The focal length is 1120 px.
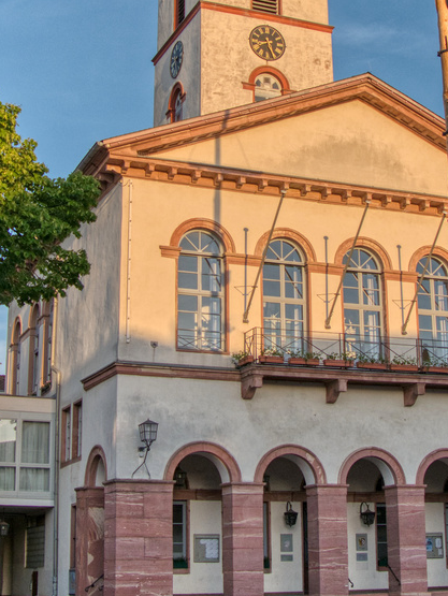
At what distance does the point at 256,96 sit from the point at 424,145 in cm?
781

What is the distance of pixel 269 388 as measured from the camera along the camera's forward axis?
25.5 m

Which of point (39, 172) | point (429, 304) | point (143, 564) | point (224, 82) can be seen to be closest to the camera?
point (39, 172)

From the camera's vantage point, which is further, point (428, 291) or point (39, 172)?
point (428, 291)

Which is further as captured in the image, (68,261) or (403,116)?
(403,116)

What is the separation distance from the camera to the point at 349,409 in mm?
26262

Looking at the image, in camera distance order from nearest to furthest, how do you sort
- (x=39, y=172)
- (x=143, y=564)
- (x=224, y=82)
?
1. (x=39, y=172)
2. (x=143, y=564)
3. (x=224, y=82)

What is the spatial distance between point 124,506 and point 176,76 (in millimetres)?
17677

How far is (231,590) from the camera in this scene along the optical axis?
959 inches

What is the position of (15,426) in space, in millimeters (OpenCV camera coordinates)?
(-5359, 3293, 29514)

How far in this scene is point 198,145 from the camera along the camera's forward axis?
26112 millimetres

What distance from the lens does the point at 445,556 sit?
1115 inches

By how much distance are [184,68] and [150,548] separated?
58.5ft

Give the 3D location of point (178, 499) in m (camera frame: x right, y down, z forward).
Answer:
(-1.02, 4.62, 26.31)

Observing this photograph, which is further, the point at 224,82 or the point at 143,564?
the point at 224,82

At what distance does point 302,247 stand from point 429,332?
13.4ft

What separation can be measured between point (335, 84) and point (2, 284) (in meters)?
12.4

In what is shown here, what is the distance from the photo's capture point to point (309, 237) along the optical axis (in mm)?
26814

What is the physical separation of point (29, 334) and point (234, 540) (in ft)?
40.9

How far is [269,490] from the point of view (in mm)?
27532

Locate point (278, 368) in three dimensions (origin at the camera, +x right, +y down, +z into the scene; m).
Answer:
(1.21, 1.54, 24.71)

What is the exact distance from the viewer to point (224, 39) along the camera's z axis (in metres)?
34.9

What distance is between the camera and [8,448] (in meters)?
29.6
